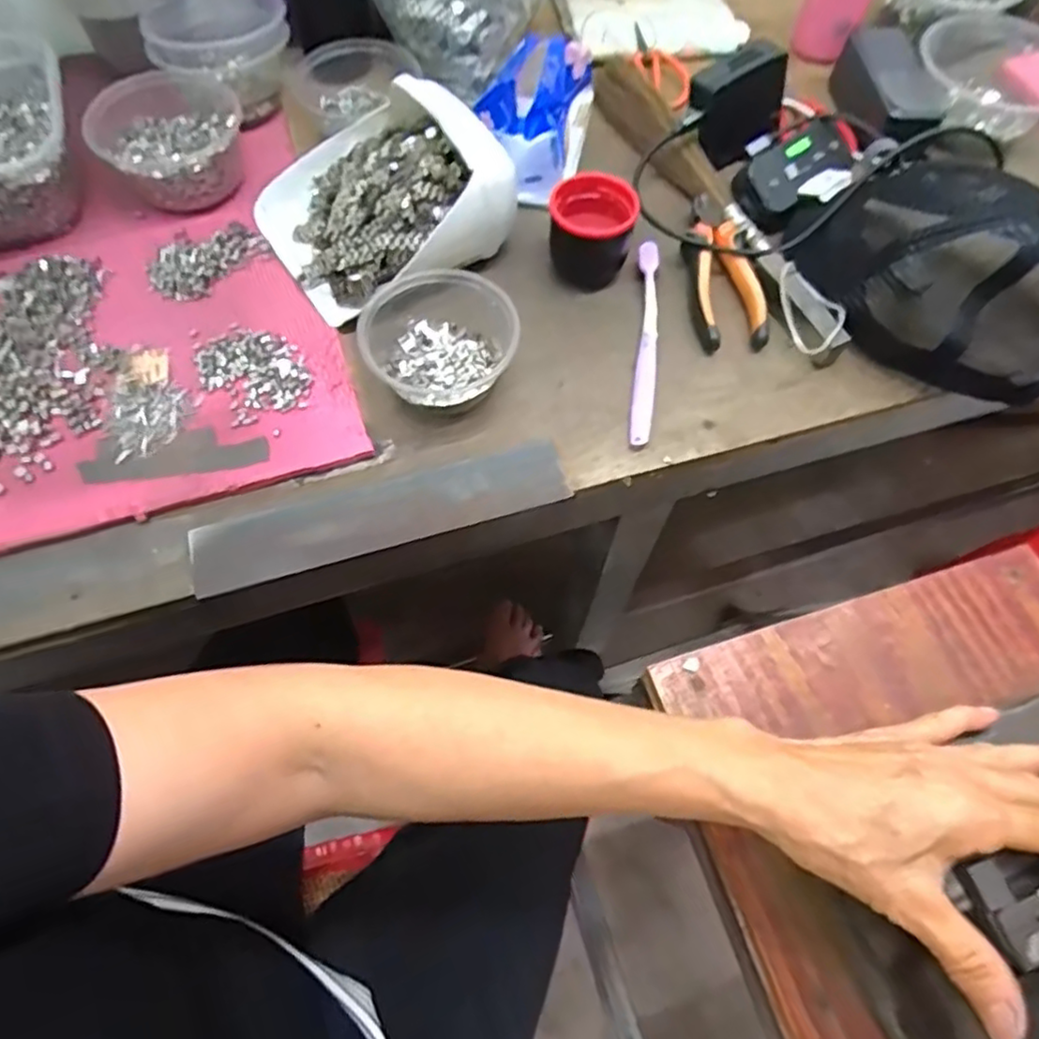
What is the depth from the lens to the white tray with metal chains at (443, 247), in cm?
51.2
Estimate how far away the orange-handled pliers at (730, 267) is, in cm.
53.3
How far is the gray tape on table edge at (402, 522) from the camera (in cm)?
44.3
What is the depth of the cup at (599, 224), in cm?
52.2
